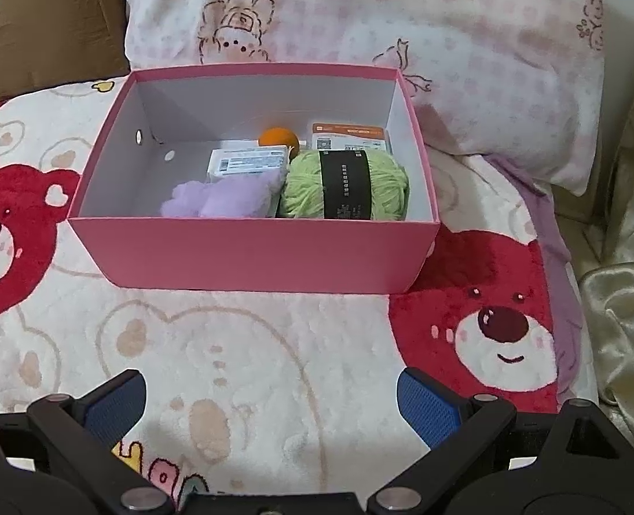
(1) the depth at the white packet located at (x=247, y=161)? Roughly is fine.
Solution: Approximately 0.40 m
(2) The small card located at (x=350, y=137) or the green yarn ball located at (x=345, y=186): which one is nearer the camera?
Solution: The green yarn ball
(3) What's the 3D distance the bear blanket located at (x=215, y=339) to the spot at pixel (x=24, y=387)? Roughly is fine.
Solution: Approximately 0.18 m
(4) Estimate how far from the lens the bear blanket located at (x=215, y=339) is. Roughly is fine.
Solution: Approximately 0.35 m
(5) Figure out whether the orange ball located at (x=277, y=137) or the pink box located at (x=256, y=253) is nearer the camera.
Solution: The pink box
(6) Camera-to-spot at pixel (x=465, y=345) range? Roughly is fine.
Solution: Approximately 0.35 m
(7) I'd like to know which is nearer the camera: the spot at pixel (x=182, y=291) or the spot at pixel (x=392, y=415).
Solution: The spot at pixel (x=392, y=415)
(8) i need the depth for the spot at pixel (x=155, y=359)
Roughly is fine.
Solution: Approximately 0.33 m
